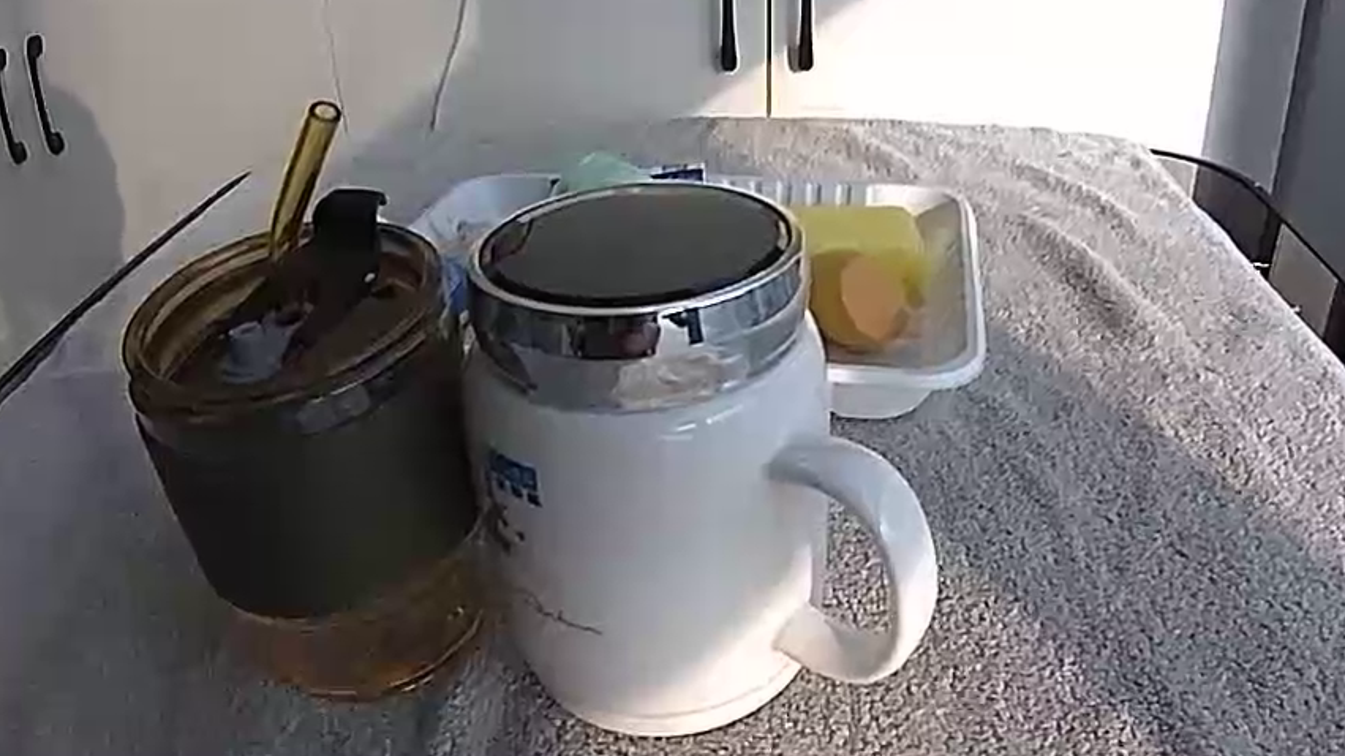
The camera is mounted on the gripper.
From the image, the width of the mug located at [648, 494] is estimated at 8.2 cm.
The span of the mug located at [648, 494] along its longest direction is 13.7 cm.
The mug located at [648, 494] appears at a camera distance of 19.9 cm.
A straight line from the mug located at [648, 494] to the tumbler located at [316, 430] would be 7.6 cm long.
